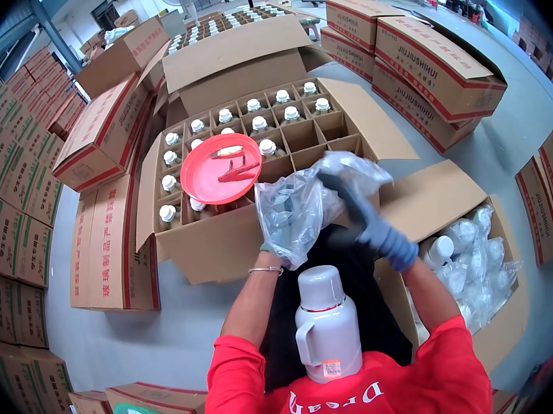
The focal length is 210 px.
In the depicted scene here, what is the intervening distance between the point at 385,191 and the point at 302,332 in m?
0.56

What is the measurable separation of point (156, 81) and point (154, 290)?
1.41 meters

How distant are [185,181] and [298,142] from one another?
14.65 inches

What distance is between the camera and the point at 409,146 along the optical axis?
603 mm

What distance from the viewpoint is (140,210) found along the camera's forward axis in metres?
0.74

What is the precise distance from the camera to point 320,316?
0.35 metres

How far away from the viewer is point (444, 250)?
54.4 cm

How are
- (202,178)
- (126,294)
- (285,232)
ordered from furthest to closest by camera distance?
(126,294)
(202,178)
(285,232)

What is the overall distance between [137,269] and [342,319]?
2.962ft

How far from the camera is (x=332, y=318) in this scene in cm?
33.7

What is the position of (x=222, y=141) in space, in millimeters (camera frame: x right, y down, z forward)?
(-166, -204, 619)

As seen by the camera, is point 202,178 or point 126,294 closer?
point 202,178

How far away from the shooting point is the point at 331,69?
139.3 centimetres

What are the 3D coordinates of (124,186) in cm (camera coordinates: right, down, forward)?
(-76.9, -10.3, 86.8)

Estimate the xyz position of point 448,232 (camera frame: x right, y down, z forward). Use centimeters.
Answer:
(62.5, 9.2, 57.7)

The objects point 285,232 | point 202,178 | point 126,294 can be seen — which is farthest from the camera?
point 126,294

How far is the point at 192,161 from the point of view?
1.899ft

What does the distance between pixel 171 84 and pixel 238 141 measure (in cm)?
52.7

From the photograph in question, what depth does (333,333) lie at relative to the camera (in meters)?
0.33

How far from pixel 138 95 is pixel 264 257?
53.85 inches

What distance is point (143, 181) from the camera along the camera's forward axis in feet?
2.61

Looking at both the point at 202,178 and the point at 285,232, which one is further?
the point at 202,178

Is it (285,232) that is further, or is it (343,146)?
(343,146)
